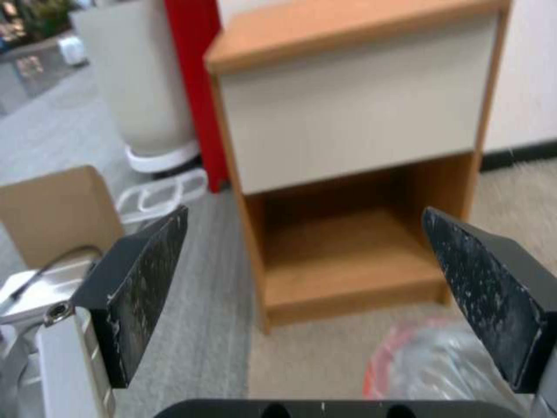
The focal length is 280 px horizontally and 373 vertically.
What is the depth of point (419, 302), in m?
0.59
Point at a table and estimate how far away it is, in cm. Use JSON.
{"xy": [359, 115], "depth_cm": 40.3}
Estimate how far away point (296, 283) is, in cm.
59.8
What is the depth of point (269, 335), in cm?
60.7
